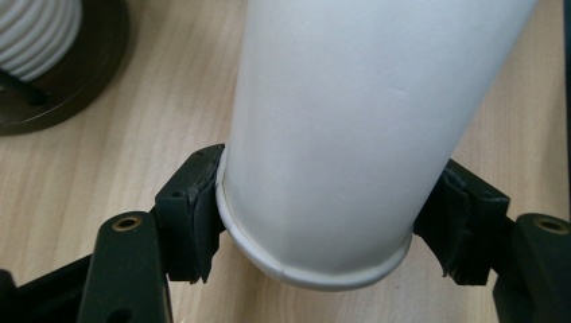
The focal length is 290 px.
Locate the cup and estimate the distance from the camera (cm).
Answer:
(357, 121), 5.4 cm

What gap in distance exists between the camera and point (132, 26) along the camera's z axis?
0.488 ft

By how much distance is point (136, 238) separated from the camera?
63 millimetres

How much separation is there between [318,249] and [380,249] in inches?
0.68

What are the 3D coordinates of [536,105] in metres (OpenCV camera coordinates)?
(0.140, -0.031, 0.162)

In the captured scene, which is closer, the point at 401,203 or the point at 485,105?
the point at 401,203

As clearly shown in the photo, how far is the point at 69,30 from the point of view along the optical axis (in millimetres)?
127

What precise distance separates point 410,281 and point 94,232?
0.474ft

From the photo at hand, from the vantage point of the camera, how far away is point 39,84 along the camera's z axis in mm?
126

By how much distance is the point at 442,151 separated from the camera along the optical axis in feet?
0.205

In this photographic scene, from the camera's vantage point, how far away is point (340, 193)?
0.063 m

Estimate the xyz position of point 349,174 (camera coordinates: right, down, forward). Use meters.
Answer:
(0.013, 0.003, 0.060)

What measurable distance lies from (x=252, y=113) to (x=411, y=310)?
0.123 meters

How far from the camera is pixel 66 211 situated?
12.8 cm

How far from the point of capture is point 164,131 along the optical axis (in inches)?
5.49

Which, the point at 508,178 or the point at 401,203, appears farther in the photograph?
the point at 508,178

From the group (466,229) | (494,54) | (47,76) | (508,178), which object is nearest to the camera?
(494,54)

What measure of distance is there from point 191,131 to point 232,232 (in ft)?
0.248
